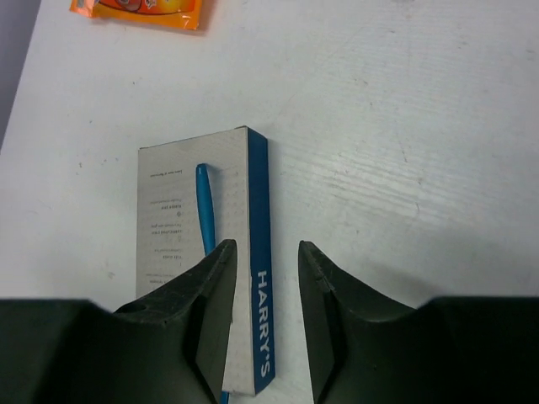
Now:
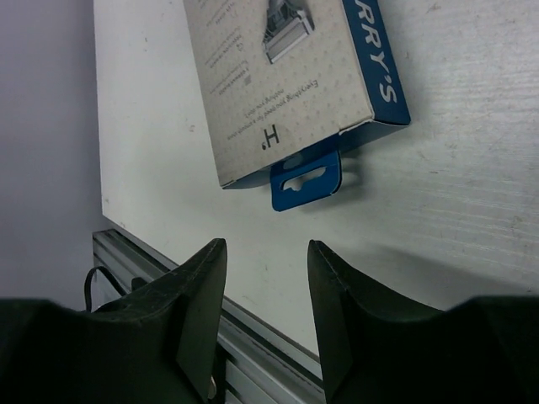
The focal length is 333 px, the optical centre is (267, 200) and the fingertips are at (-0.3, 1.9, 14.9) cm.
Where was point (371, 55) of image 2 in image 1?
[261, 346]
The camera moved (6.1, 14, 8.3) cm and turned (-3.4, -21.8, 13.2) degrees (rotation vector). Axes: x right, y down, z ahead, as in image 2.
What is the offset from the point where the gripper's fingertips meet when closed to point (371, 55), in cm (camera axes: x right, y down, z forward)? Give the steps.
Match in image 1: (261, 346)
Lens distortion: small
Without the rotation = (261, 346) rotated by (3.4, 21.8, -13.2) degrees = (425, 317)
Disparity in y = 317 - 55 = 262 px
Pixels from centre = 317 - 200 = 117 px
Depth = (focal length · move down - pixels from centre · move ahead) / disparity = (333 · 14 - 117 · 8.3) / 262 = (4662 - 971.1) / 262 = 3690.9 / 262 = 14.1 cm
Right of the camera = (x - centre x) · depth / focal length = (371 - 267) · 14.1 / 333 = 4.4 cm
Down from the camera = (y - centre y) · depth / focal length = (55 - 200) · 14.1 / 333 = -6.1 cm
From the fingertips = (right, down, depth) - fingertips = (4.4, -6.1, 14.1) - (-0.3, 1.9, 14.9) = (4.7, -8.0, -0.8) cm
Would closing now pinch that exact spot? no
